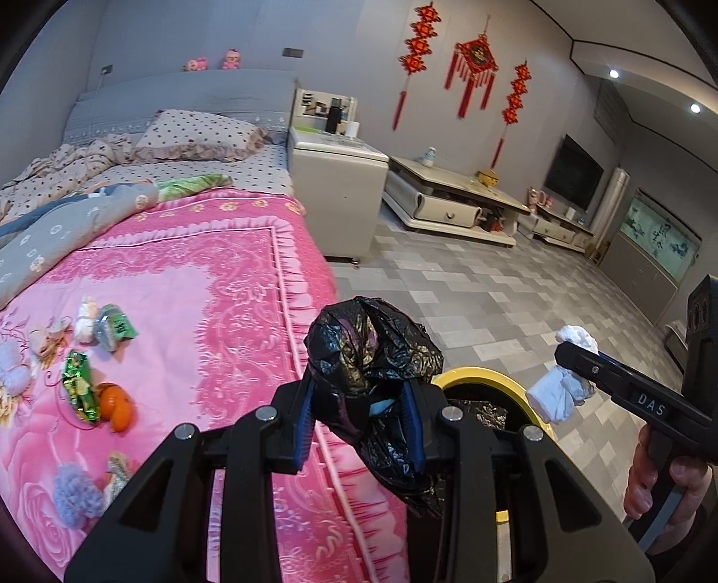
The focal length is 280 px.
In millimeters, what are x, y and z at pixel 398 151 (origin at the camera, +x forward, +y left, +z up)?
(2298, -348, 1285)

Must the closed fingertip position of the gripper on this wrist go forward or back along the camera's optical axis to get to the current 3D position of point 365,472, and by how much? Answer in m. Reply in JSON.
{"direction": "forward", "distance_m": 0.100}

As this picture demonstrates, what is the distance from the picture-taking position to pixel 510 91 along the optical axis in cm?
204.5

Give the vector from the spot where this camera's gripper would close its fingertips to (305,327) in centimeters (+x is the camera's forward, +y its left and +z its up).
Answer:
(24.8, 7.7, -1.6)

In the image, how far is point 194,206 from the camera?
61.2 cm

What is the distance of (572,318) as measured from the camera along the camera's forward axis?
1698 millimetres

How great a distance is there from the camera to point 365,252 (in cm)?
148.4

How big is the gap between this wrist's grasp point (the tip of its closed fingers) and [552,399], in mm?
147

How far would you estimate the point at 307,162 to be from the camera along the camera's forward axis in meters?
1.105

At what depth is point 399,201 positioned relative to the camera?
221.7cm

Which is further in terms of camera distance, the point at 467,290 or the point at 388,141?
the point at 388,141

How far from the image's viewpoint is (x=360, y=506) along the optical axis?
0.647 ft

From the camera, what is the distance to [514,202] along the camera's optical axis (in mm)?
2303

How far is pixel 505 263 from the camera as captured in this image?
212.4 centimetres

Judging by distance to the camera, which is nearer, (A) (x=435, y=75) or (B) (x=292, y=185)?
(B) (x=292, y=185)

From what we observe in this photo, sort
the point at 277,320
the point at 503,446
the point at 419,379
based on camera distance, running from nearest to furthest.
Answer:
the point at 503,446 → the point at 419,379 → the point at 277,320

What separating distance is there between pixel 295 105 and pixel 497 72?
6.873 ft

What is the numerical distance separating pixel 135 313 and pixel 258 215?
38.2 centimetres

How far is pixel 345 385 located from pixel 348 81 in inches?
95.88

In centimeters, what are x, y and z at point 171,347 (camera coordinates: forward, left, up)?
(29.3, 24.6, -7.4)

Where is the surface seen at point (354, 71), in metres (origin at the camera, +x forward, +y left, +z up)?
(1.734, 0.047, 1.803)

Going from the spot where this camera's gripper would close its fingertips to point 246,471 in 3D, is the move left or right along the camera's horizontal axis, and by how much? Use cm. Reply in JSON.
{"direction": "left", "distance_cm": 2.9}

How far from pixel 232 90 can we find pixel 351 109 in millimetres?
901

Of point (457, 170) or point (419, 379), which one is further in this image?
point (457, 170)

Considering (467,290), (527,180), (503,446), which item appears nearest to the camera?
(503,446)

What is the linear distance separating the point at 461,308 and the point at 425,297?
8.56 inches

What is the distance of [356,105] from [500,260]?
1794 mm
